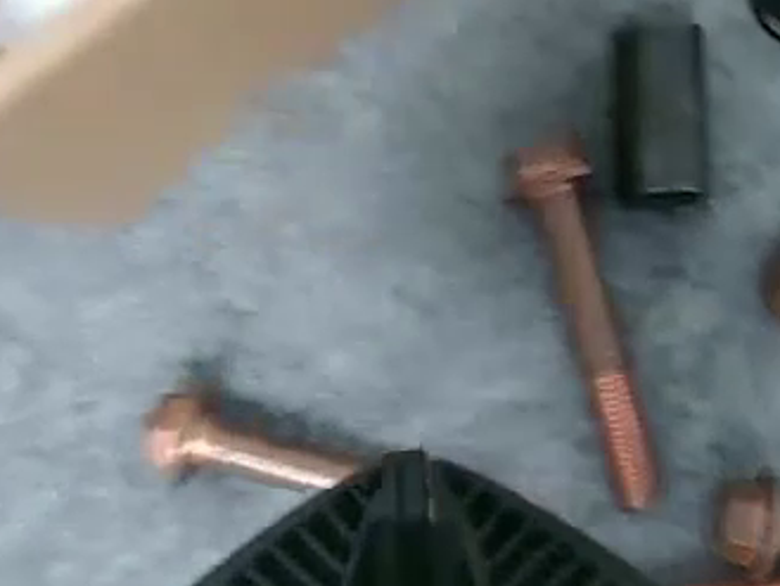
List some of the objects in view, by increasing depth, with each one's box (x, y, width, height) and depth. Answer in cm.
copper bolt: [145, 394, 215, 97]; 20.4 cm
black cylindrical sleeve: [612, 17, 97, 192]; 20.5 cm
copper bolt: [512, 140, 147, 370]; 20.5 cm

